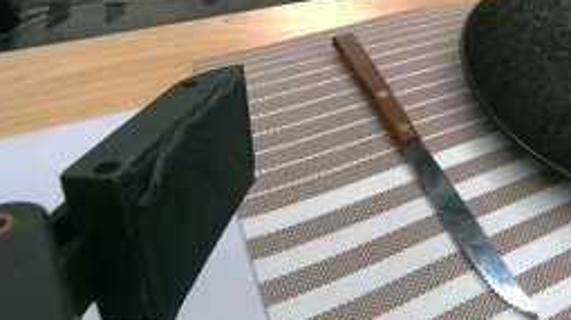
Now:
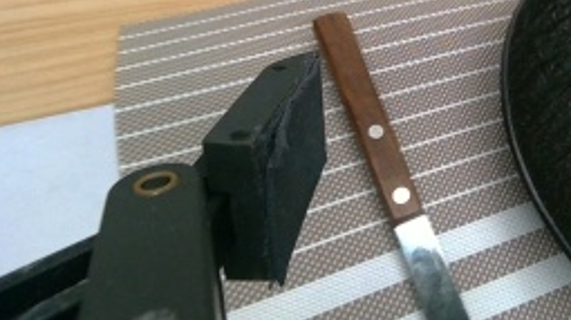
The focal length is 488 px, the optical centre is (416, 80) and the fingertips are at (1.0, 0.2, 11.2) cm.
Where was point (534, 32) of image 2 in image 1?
[479, 33]
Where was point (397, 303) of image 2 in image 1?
[409, 192]
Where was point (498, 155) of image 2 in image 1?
[471, 108]
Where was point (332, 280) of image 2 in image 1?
[359, 184]
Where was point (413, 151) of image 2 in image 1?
[409, 110]
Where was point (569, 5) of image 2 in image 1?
[501, 19]
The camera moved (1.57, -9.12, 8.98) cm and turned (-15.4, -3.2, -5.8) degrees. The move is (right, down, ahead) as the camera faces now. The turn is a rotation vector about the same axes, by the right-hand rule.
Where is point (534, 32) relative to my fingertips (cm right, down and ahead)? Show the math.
Same point in image 1: (479, 33)
Lens distortion: small
With the camera's turn undone = (479, 33) rotated by (15.4, 3.2, 5.8) degrees = (524, -98)
Shift in y = -98 - 32 = -130 px
Pixels from centre = -98 - 80 = -178 px
Depth = (focal length * move down - pixels from centre * move ahead) / shift = (488 * (-9.12) - (-178) * 8.98) / (-130) = (-4450.56 - (-1598.44)) / (-130) = -2852.12 / (-130) = 21.9 cm
Right of the camera = (x - centre x) * depth / focal length = (534 - 416) * 21.9 / 488 = 5.3 cm
Down from the camera = (y - centre y) * depth / focal length = (32 - 80) * 21.9 / 488 = -2.2 cm
Offset = (right, down, depth) - fingertips = (5.3, -2.2, 21.9) - (1.0, 0.2, 11.2) = (4.3, -2.4, 10.7) cm
Would the fingertips close on that exact spot? no
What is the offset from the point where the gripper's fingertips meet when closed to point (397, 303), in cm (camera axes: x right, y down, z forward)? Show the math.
Same point in image 1: (409, 192)
Lens distortion: small
With the camera's turn undone = (409, 192) rotated by (15.4, 3.2, 5.8) degrees = (432, 59)
Shift in y = 59 - 303 = -244 px
Pixels from centre = 59 - 80 = -21 px
Depth = (focal length * move down - pixels from centre * move ahead) / shift = (488 * (-9.12) - (-21) * 8.98) / (-244) = (-4450.56 - (-188.58)) / (-244) = -4261.98 / (-244) = 17.5 cm
Right of the camera = (x - centre x) * depth / focal length = (397 - 416) * 17.5 / 488 = -0.7 cm
Down from the camera = (y - centre y) * depth / focal length = (303 - 80) * 17.5 / 488 = 8.0 cm
Offset = (right, down, depth) - fingertips = (-0.7, 8.0, 17.5) - (1.0, 0.2, 11.2) = (-1.7, 7.8, 6.3) cm
Would the fingertips close on that exact spot? no
